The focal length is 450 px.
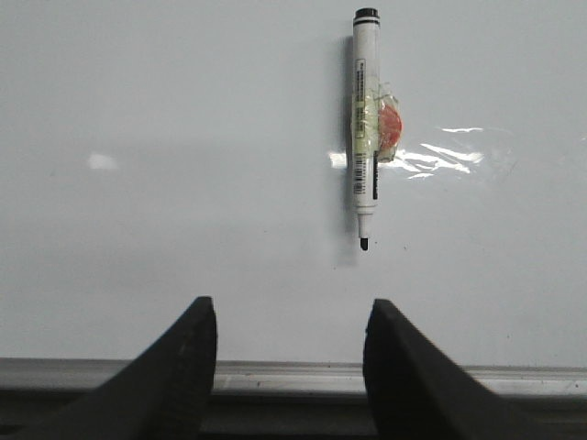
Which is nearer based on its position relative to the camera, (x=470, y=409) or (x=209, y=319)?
(x=470, y=409)

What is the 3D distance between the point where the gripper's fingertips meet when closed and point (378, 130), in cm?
17.5

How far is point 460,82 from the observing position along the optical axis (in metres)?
0.281

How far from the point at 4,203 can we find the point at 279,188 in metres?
0.174

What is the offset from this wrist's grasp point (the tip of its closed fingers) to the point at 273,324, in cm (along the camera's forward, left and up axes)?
(17.5, 1.3, -4.6)

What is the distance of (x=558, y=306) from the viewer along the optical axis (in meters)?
0.288

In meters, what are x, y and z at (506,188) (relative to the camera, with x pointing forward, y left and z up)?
(0.283, -0.132, 0.008)

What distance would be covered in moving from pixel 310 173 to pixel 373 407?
18.8cm

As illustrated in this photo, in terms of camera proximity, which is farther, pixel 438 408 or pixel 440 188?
pixel 440 188

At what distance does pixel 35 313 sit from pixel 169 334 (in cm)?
25.0

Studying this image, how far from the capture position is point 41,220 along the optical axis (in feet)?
0.947

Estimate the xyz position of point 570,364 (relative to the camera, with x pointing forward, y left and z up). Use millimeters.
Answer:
(291, -177, -104)

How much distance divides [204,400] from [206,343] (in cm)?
1.3

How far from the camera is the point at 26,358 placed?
295 millimetres

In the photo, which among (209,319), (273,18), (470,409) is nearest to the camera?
(470,409)

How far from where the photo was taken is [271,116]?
0.283 metres

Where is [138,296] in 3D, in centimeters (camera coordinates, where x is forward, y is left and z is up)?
(29.1, 10.0, -6.1)

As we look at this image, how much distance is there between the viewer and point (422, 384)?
7.8 centimetres

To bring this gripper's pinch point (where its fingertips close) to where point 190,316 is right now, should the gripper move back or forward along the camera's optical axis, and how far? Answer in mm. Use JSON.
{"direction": "back", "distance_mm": 18}

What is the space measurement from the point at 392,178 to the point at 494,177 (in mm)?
63

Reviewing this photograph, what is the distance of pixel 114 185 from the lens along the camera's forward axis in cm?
28.7

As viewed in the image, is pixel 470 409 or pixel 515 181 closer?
pixel 470 409

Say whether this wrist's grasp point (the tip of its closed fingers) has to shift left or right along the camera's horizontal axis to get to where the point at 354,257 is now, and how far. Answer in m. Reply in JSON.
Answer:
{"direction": "right", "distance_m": 0.039}

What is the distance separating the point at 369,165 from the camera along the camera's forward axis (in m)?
0.263

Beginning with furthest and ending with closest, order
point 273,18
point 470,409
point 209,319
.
point 273,18
point 209,319
point 470,409

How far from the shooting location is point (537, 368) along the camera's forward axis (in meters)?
0.292

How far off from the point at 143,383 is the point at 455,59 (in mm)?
267
